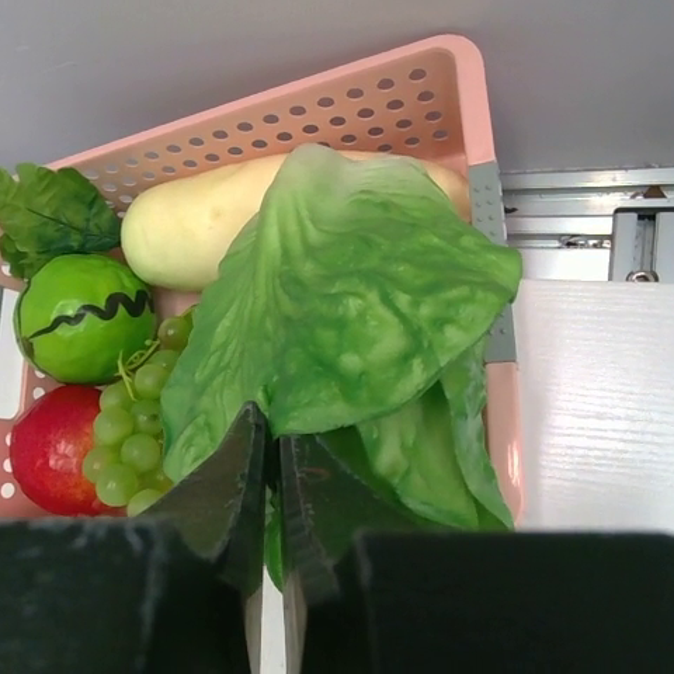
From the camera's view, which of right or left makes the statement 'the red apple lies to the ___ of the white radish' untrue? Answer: Right.
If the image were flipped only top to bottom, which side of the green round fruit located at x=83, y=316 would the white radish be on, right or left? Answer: Right.
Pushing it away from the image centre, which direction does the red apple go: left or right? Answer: Left.
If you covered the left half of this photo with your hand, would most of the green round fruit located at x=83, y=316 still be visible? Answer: No.
